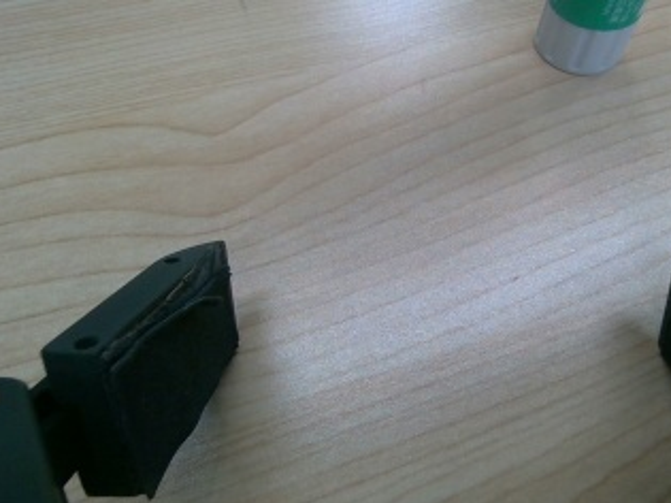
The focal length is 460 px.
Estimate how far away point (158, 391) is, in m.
0.065
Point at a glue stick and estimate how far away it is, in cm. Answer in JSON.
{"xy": [586, 26], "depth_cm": 11.7}
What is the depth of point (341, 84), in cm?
12.8
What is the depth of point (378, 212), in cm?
11.1
